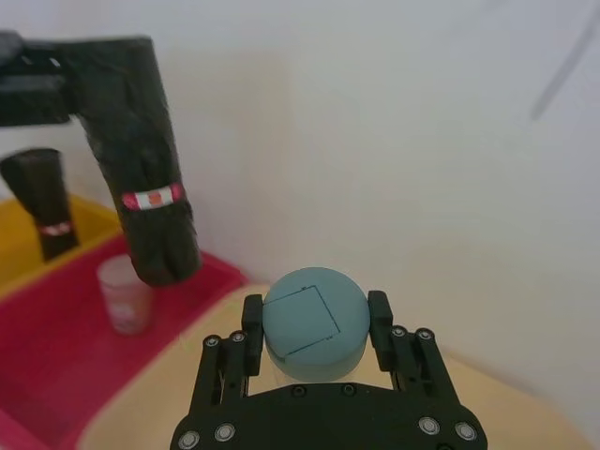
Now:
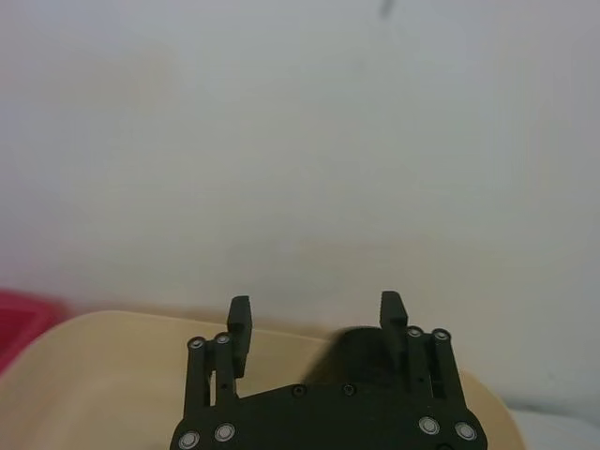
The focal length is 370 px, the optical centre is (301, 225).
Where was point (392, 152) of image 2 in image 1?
[526, 207]
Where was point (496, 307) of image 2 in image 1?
out of view
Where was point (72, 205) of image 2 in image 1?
[283, 206]
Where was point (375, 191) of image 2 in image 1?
[507, 235]
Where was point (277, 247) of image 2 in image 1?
[419, 265]
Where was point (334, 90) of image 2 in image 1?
[490, 158]
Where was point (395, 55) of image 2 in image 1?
[539, 142]
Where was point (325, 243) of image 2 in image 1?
[458, 268]
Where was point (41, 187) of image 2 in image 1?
[268, 191]
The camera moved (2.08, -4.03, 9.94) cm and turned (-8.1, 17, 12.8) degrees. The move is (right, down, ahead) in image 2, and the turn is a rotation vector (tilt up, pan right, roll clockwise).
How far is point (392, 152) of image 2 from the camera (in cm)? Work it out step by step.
Same point in image 1: (526, 207)
Lens distortion: small
With the camera's turn undone = (526, 207) rotated by (8.1, -17, -12.8) degrees = (386, 126)
Disparity in y = 126 - 152 = -26 px
Pixels from centre = 126 - 225 = -99 px
Depth = (focal length * move down - pixels from centre * move ahead) / disparity = (370 * (-4.03) - (-99) * 9.94) / (-26) = (-1491.1 - (-984.06)) / (-26) = -507.04 / (-26) = 19.5 cm
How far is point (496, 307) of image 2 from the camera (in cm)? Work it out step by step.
Same point in image 1: out of view, so can't triangulate
Depth: about 24.8 cm
